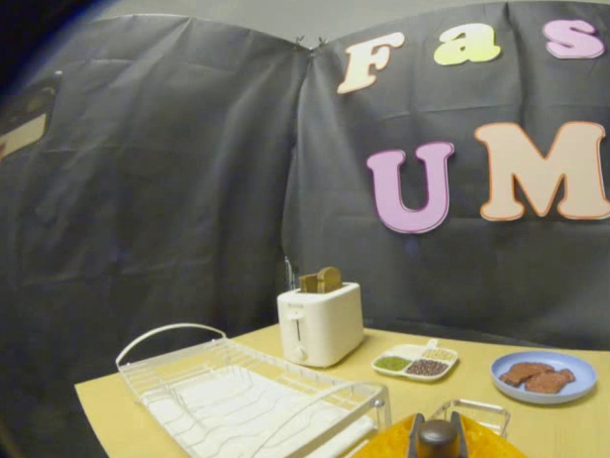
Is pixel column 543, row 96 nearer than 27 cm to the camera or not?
No
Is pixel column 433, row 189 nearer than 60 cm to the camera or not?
No
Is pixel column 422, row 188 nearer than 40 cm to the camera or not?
No
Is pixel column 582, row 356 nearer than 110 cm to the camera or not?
Yes
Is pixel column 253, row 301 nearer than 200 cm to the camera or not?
Yes
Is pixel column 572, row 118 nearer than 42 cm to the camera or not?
No
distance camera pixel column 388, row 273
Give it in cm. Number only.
97.0
